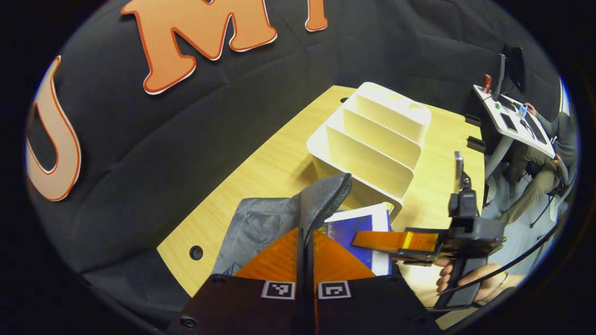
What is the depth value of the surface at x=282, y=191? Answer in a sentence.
The scene depth at the surface at x=282, y=191 is 0.533 metres.
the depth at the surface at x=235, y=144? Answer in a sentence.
The scene depth at the surface at x=235, y=144 is 0.555 metres.
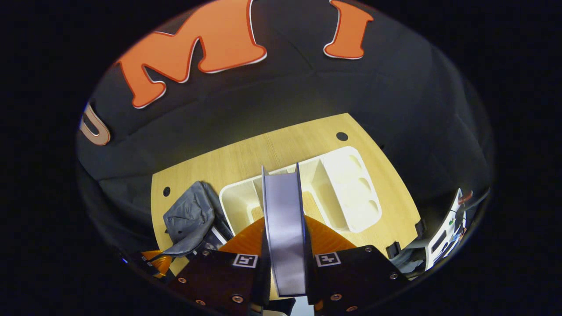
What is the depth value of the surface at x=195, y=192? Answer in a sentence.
The scene depth at the surface at x=195, y=192 is 0.438 metres.
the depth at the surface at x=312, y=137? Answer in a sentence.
The scene depth at the surface at x=312, y=137 is 0.602 metres.
